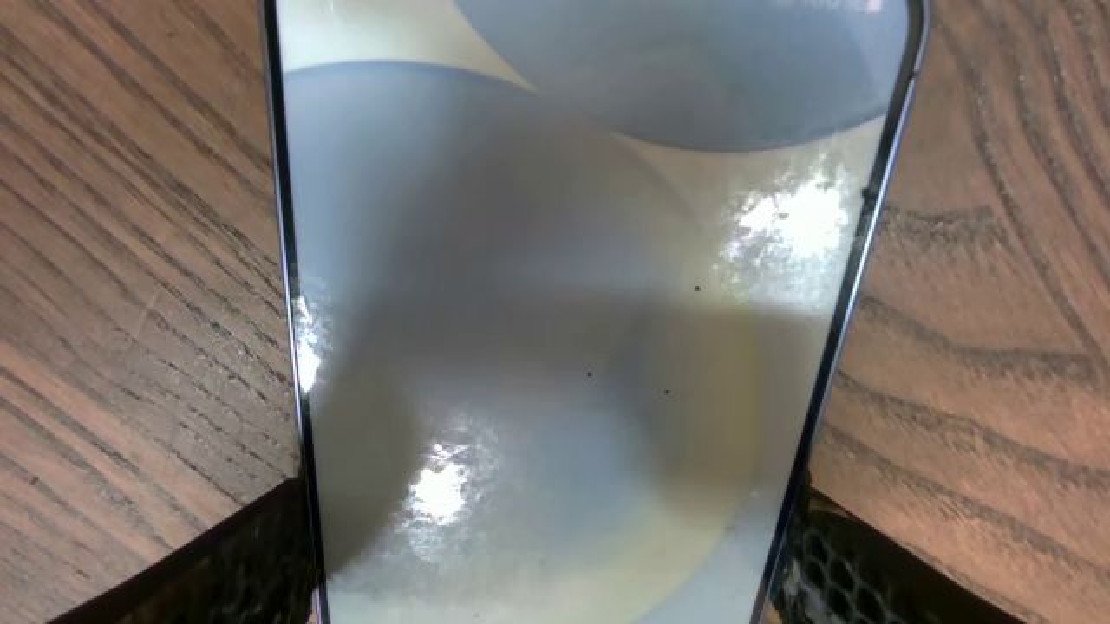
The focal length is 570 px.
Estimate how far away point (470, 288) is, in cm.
8.2
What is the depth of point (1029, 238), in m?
0.08
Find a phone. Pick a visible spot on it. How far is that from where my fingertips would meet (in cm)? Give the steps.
Where the fingertips would meet: at (551, 512), depth ≈ 9.5 cm
Phone: at (583, 172), depth ≈ 7.7 cm
Forward = object depth - fingertip depth = 7.7 - 9.5 = -1.8 cm
Right of the fingertips ≈ 0.5 cm
Down from the fingertips ≈ -5.3 cm
Straight-line distance = √(forward² + right² + down²) = √((-1.8)² + 0.5² + (-5.3)²) = 5.6 cm
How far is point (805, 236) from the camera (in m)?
0.08
